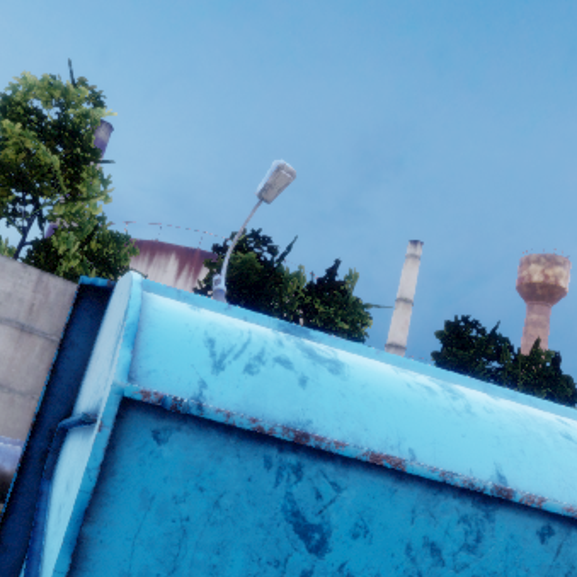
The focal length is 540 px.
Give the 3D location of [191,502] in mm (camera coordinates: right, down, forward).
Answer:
(-476, 1051, 2577)

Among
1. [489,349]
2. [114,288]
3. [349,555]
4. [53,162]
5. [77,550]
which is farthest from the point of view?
[489,349]

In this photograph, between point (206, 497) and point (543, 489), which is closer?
point (206, 497)

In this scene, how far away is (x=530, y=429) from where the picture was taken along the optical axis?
348 cm

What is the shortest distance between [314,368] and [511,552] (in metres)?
1.43

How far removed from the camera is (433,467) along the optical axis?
283 cm

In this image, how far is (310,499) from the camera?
2.72 meters

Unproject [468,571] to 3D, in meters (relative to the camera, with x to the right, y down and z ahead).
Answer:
(0.94, 1.50, 2.87)

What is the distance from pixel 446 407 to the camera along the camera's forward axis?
11.0ft

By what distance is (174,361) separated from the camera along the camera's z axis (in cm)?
279

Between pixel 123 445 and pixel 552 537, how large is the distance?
7.75 ft

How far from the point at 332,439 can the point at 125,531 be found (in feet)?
3.59

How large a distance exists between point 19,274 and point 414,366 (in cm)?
654

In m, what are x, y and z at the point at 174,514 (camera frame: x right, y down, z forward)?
(-0.55, 1.10, 2.55)

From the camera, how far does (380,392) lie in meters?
3.21

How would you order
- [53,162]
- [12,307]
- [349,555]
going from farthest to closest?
[53,162] > [12,307] > [349,555]

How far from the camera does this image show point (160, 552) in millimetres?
2507

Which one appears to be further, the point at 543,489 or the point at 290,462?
the point at 543,489

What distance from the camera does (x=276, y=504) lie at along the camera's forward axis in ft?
8.79

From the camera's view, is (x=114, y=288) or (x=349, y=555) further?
(x=114, y=288)

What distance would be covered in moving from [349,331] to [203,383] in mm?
15305

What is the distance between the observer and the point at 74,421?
2.90 m

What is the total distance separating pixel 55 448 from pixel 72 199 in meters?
11.6
